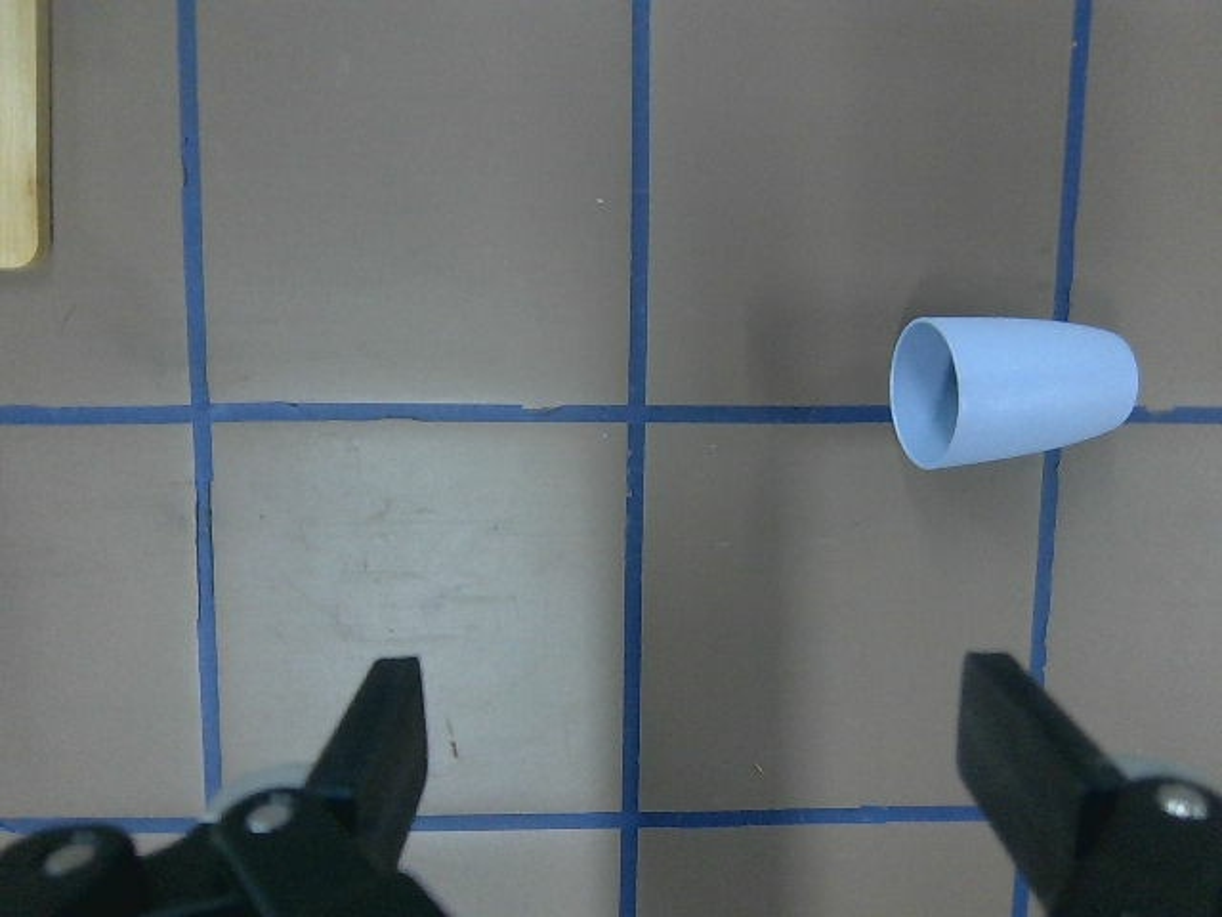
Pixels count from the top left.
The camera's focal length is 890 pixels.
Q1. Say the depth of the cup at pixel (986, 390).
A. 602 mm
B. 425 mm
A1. B.

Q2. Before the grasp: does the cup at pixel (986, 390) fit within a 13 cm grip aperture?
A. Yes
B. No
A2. A.

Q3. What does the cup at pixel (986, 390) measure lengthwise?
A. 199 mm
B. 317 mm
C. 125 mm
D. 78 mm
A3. C.

